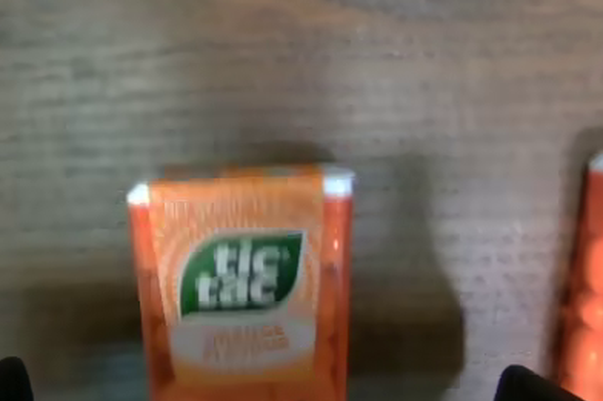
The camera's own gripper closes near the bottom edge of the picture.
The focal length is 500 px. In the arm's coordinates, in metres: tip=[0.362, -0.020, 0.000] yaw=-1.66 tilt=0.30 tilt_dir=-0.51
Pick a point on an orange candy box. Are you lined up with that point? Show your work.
Orange candy box: at (239, 334)
Spot straight below the gripper: (253, 394)
Gap right in the picture ≈ -0.002 m
Gap up in the picture ≈ 0.015 m
Picture right, in the arm's axes = (cos(yaw), sin(yaw)) = (cos(-1.66), sin(-1.66)) = (-0.089, -0.996)
Picture up, in the arm's axes = (-sin(yaw), cos(yaw)) = (0.996, -0.089)
Move = gap right × picture right + gap up × picture up = -0.002 × (-0.089, -0.996) + 0.015 × (0.996, -0.089) = (0.015, 0.001) m
Target = tip + move = (0.362, -0.020) + (0.015, 0.001) = (0.377, -0.019) m
Distance to move = √(0.015² + 0.001²) = 0.015 m
Lined up (within 0.02 m)? 0.015 < 0.02, so yes
